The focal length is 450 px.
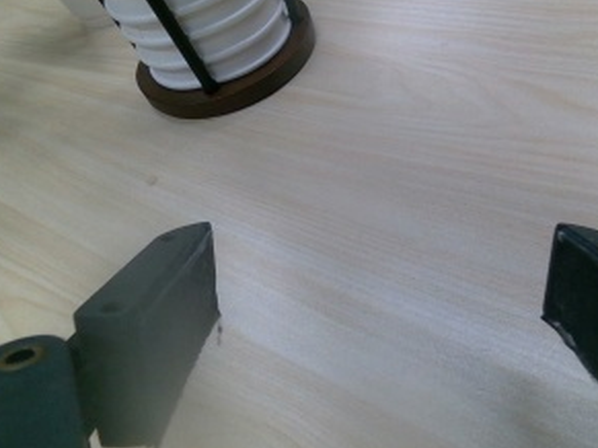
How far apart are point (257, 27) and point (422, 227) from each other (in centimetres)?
13.3

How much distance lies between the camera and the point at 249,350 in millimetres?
157

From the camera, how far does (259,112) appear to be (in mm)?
232

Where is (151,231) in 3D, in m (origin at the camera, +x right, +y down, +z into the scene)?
(-0.065, 0.003, 0.206)

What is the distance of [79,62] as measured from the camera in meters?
0.325

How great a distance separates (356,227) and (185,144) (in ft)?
0.358

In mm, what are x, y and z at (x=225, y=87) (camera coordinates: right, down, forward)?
(-37, -70, 233)

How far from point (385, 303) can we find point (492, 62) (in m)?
0.131

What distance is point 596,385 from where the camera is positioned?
0.117m

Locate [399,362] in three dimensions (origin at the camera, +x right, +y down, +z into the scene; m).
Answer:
(0.032, 0.044, 0.138)

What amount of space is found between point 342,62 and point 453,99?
6.8 centimetres

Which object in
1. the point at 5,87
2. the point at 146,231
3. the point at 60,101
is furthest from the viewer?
the point at 5,87

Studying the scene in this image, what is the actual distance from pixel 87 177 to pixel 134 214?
4.8 centimetres

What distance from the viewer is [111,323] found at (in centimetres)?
6.7

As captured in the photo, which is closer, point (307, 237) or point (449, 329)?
point (449, 329)

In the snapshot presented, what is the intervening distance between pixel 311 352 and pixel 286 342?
0.010m

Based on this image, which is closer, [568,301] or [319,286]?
[568,301]

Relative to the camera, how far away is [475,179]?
0.551 feet

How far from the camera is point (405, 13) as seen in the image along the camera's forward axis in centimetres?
24.6

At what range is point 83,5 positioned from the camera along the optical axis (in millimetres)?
351

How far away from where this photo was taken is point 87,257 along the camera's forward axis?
20.9cm

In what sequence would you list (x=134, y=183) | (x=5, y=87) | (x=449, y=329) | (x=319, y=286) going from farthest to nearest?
(x=5, y=87)
(x=134, y=183)
(x=319, y=286)
(x=449, y=329)

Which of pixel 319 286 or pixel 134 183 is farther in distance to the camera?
pixel 134 183
